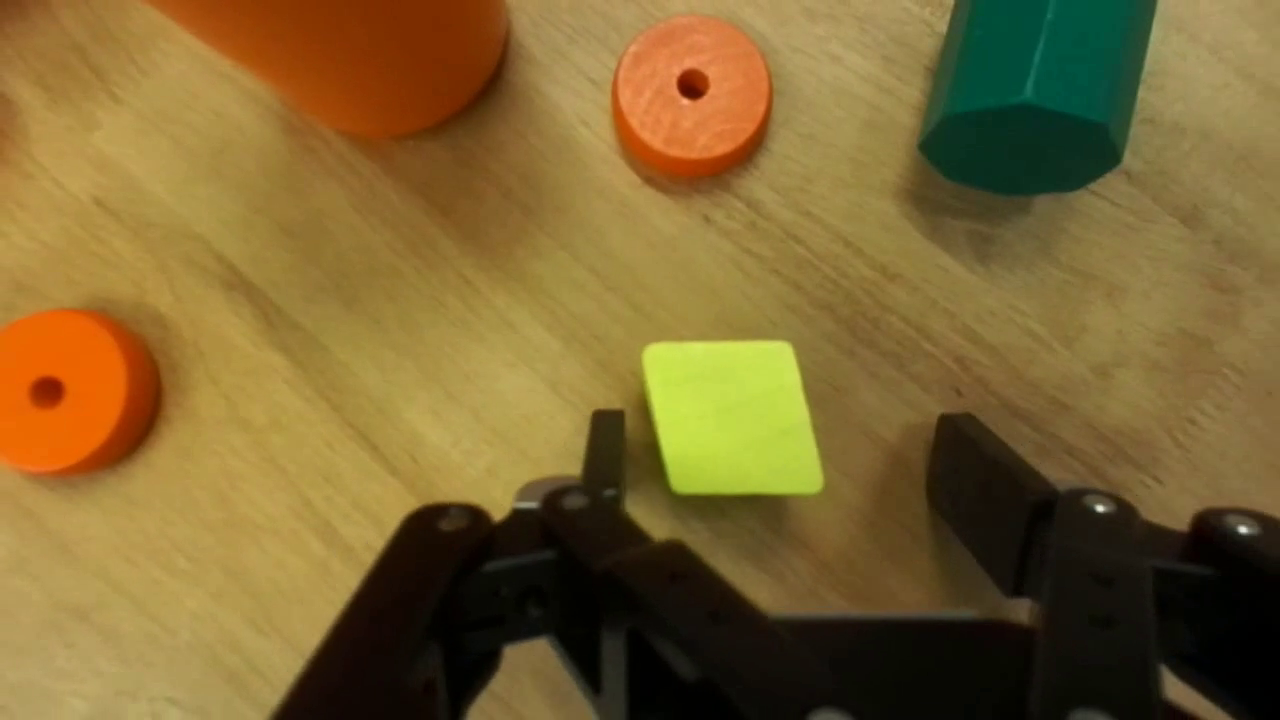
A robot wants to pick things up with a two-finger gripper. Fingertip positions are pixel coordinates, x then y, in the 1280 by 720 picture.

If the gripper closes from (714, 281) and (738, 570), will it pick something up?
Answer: Yes

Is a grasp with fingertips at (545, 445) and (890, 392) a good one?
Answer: Yes

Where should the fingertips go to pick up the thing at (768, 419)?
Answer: [[597, 423], [842, 421]]

